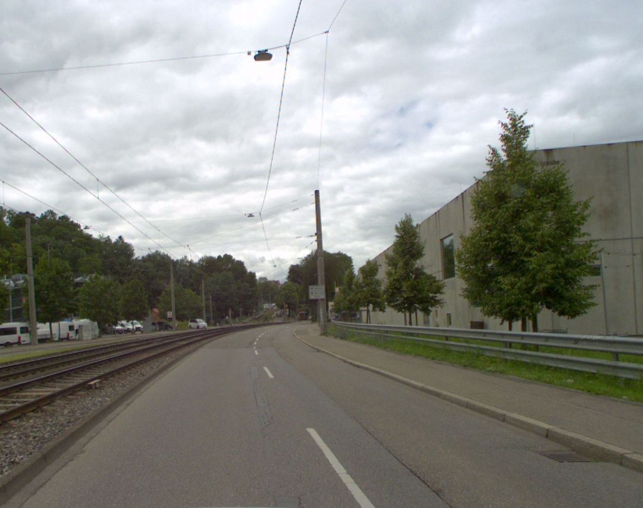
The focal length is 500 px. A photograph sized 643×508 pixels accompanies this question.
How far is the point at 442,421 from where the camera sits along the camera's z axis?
7827mm

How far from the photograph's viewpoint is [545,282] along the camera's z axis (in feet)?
49.5

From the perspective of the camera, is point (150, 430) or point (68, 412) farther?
point (68, 412)

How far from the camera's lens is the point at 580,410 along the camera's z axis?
26.3 ft

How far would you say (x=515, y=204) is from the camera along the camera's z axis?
620 inches

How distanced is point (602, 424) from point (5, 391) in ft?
35.4

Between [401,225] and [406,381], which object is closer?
[406,381]

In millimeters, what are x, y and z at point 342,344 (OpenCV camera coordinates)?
(918, 4828, 27541)

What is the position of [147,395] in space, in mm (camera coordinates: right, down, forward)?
(-3539, 2799, 9500)

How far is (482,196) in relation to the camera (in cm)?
1695

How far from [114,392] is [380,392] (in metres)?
5.50

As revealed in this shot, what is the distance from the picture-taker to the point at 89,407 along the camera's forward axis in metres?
7.40

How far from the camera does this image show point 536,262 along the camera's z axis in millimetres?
14966

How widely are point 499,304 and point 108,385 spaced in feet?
36.7

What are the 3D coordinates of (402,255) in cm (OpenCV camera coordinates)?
(377, 16, 2733)

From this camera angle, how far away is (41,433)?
18.3 feet

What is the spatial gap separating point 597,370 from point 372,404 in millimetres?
4691

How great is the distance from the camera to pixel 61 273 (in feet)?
149

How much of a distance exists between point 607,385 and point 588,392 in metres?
1.01

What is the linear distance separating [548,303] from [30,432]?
45.9 ft

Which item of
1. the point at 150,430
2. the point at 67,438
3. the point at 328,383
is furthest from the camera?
the point at 328,383

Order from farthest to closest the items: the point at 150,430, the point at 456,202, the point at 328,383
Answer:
1. the point at 456,202
2. the point at 328,383
3. the point at 150,430

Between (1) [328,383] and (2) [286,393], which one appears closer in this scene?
(2) [286,393]
